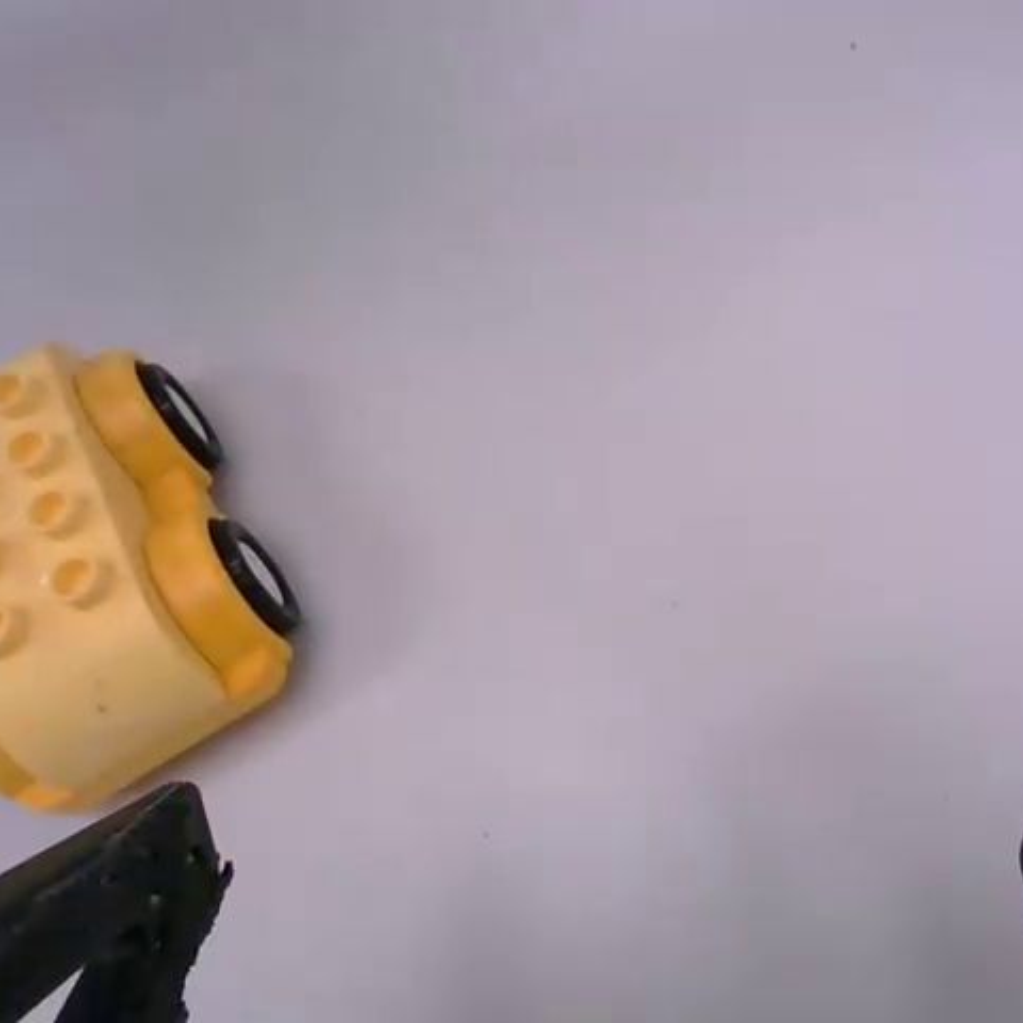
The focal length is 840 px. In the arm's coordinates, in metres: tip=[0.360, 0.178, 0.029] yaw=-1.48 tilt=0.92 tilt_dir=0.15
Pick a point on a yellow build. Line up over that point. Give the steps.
Yellow build: at (122, 616)
Where the gripper would land: (649, 872)
Offset right in the image ≈ -0.088 m
Offset up in the image ≈ 0.038 m
Image right, in the arm's axes = (cos(yaw), sin(yaw)) = (cos(-1.48), sin(-1.48)) = (0.091, -0.996)
Image up, in the arm's axes = (-sin(yaw), cos(yaw)) = (0.996, 0.091)
Move = offset right × image right + offset up × image up = -0.088 × (0.091, -0.996) + 0.038 × (0.996, 0.091) = (0.030, 0.091) m
Target = tip + move = (0.360, 0.178) + (0.030, 0.091) = (0.390, 0.269) m
Distance to move = √(0.030² + 0.091²) = 0.096 m
Lined up to begin with (within 0.02 m)? 0.096 ≥ 0.02, so no
